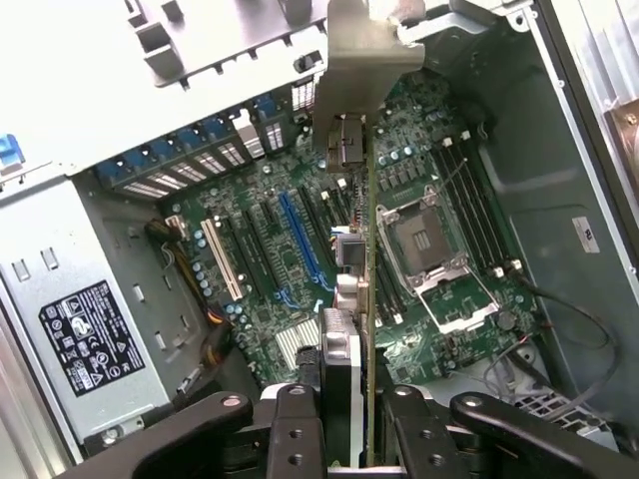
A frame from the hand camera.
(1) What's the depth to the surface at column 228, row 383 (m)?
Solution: I'd estimate 0.313 m.
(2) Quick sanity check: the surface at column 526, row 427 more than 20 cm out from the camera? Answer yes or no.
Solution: No.
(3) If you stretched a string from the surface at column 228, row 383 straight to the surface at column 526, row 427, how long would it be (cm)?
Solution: roughly 26.3 cm
